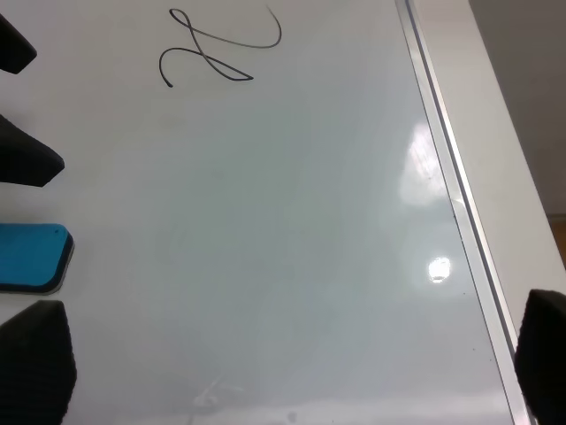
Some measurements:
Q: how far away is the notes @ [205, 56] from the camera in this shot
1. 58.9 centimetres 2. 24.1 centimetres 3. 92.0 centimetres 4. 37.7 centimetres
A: 1.
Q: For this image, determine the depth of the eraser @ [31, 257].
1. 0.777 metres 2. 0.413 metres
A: 2.
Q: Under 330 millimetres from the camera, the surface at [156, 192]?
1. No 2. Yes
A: 1.
